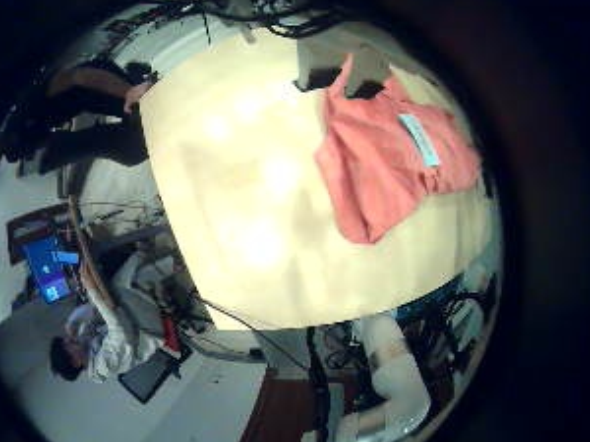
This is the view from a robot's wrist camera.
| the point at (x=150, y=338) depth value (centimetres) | 41 |
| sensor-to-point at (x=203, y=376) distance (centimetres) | 82 |
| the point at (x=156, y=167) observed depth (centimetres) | 25 |
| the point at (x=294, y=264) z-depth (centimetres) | 28 |
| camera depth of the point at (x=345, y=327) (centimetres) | 43 |
